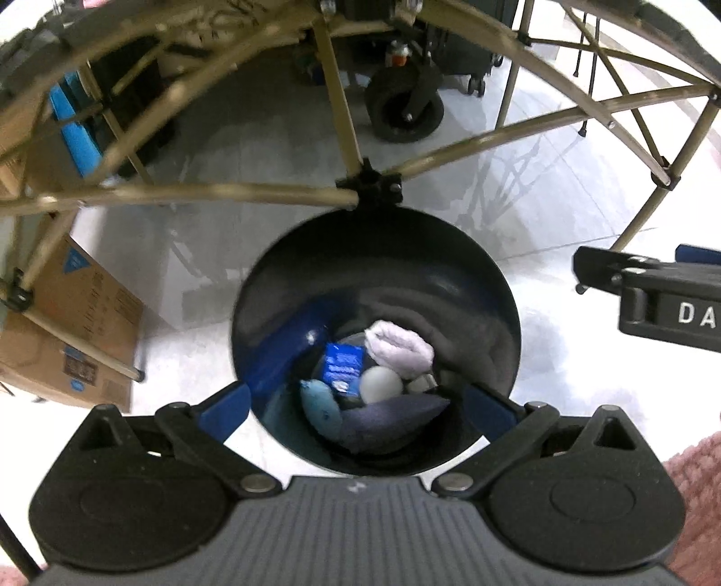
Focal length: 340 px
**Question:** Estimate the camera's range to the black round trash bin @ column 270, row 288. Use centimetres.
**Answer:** 27.6 centimetres

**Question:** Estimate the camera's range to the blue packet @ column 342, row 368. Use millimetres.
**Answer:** 456 millimetres

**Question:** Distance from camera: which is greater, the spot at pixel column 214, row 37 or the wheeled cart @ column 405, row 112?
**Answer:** The wheeled cart @ column 405, row 112

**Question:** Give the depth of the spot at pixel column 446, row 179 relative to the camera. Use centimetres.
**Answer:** 66.8 centimetres

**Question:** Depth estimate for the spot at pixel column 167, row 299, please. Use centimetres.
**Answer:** 56.8 centimetres

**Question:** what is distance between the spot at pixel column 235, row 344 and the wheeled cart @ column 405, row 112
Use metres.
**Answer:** 0.629 metres

